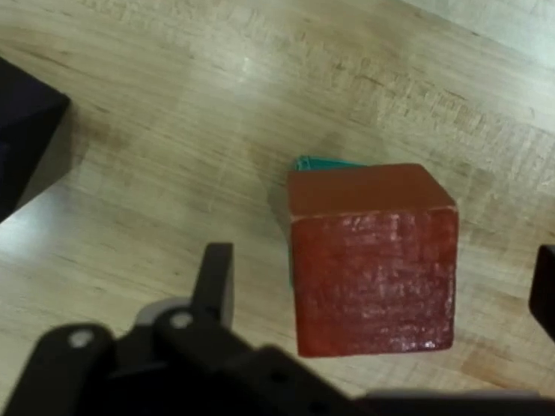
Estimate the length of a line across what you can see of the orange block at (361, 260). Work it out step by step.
True size: about 5.2 cm
Edge pixels: (289, 264), (457, 256)
Size in the image = sqrt((457 - 289)^2 + (264 - 256)^2) = 168 px
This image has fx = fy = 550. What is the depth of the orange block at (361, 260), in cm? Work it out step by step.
Depth = focal length * true size / size in the image = 550 * 5.2 / 168 = 17.0 cm
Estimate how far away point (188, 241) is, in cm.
26.6
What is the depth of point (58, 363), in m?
0.098
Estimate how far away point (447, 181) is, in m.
0.259
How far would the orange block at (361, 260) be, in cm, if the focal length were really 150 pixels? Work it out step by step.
Depth = focal length * true size / size in the image = 150 * 5.2 / 168 = 4.6 cm
